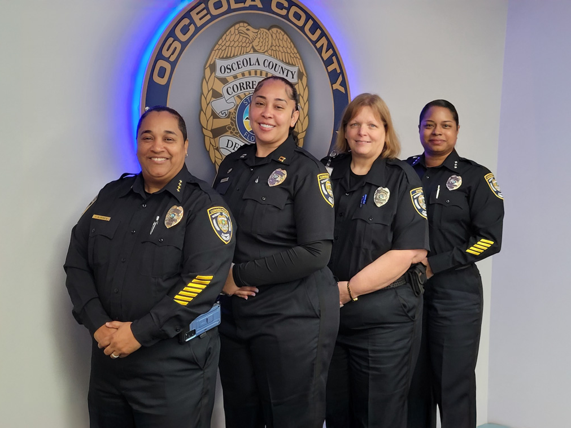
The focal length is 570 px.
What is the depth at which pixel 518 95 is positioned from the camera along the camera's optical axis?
11.9ft

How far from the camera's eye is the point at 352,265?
231cm

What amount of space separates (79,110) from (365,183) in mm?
1152

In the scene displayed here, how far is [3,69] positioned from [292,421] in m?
1.57

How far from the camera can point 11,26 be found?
74.8 inches

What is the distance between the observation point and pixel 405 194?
2.35 meters

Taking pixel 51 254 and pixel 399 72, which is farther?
pixel 399 72

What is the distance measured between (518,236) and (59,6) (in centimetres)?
292

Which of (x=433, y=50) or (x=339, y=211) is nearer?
(x=339, y=211)

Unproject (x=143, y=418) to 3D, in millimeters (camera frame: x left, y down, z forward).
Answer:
(447, 644, 1802)

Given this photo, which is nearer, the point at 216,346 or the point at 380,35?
the point at 216,346

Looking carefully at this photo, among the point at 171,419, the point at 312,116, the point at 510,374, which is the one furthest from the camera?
the point at 510,374

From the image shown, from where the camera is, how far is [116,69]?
7.19ft

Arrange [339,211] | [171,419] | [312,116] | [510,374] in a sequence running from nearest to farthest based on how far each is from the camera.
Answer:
[171,419] < [339,211] < [312,116] < [510,374]

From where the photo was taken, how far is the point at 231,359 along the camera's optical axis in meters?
2.15

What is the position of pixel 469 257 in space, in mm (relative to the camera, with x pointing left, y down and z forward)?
(-851, 200, 2639)

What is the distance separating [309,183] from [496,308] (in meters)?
2.27

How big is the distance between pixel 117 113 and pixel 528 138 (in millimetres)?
2547

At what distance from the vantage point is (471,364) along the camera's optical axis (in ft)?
9.06

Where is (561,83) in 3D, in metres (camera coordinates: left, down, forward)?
(-1.64, -0.78, 3.41)

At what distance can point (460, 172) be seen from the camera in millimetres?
2774

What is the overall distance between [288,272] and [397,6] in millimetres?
1915

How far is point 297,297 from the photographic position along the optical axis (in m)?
2.05
